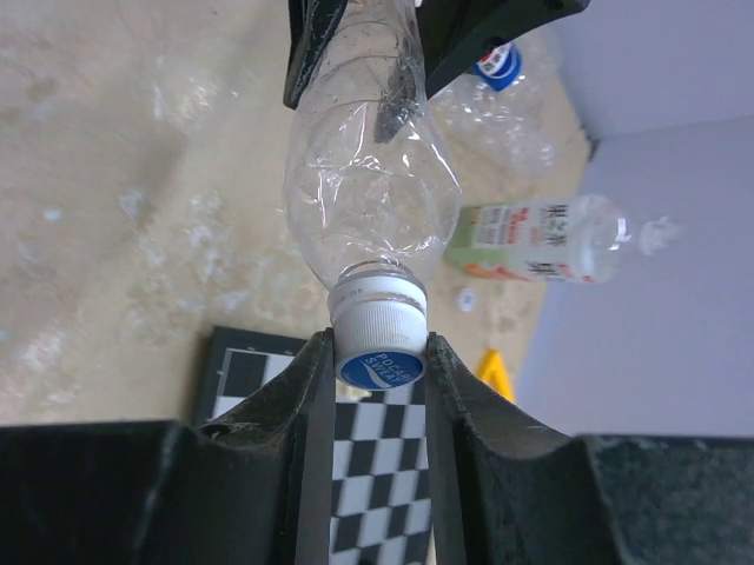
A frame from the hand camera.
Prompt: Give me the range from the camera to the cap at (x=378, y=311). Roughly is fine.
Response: It's roughly 134 mm from the lens.

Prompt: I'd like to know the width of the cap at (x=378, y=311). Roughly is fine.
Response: Approximately 28 mm.

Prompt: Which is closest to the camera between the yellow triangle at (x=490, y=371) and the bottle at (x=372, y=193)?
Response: The bottle sits closer.

